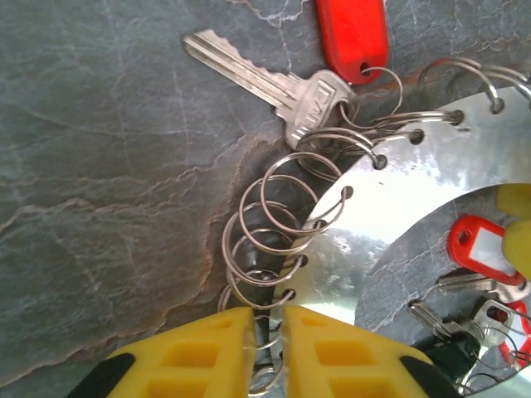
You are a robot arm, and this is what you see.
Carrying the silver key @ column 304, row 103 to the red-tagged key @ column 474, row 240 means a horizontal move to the right in the frame.
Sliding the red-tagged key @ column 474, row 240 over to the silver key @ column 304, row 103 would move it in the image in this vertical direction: up.
